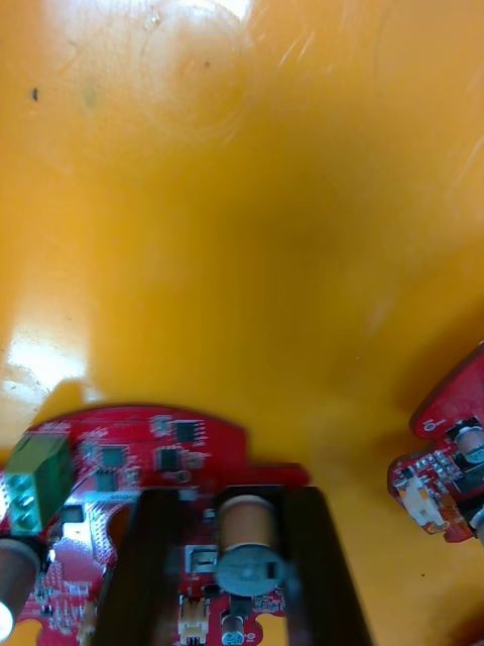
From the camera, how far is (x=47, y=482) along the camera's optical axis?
0.286 feet

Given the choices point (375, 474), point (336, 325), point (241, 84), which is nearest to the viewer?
point (241, 84)

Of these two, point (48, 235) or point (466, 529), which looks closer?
point (48, 235)

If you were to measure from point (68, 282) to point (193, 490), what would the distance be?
0.06 meters

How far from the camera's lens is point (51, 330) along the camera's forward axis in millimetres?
85

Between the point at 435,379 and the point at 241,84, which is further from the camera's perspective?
the point at 435,379

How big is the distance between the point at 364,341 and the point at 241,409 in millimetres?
33

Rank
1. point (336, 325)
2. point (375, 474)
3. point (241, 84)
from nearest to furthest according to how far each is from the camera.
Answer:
point (241, 84) → point (336, 325) → point (375, 474)

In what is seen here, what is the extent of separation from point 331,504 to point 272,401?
1.60 inches

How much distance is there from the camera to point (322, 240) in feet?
0.26

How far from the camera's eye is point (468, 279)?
3.24 inches

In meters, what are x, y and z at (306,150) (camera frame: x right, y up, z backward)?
(0.013, 0.029, -0.070)

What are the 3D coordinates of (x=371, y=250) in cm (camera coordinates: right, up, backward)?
(2.8, 1.2, -7.9)

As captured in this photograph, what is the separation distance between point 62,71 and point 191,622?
133 millimetres

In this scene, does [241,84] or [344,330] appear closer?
[241,84]

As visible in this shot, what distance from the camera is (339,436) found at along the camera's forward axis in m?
0.10

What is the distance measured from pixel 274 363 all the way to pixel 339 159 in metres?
0.04

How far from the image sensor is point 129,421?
93 mm

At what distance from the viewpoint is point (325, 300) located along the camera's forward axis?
0.274 feet

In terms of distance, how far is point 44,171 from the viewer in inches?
2.79

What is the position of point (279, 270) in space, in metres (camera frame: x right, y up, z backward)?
(0.010, 0.009, -0.080)

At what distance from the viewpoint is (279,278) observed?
81 millimetres

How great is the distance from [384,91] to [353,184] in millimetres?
16
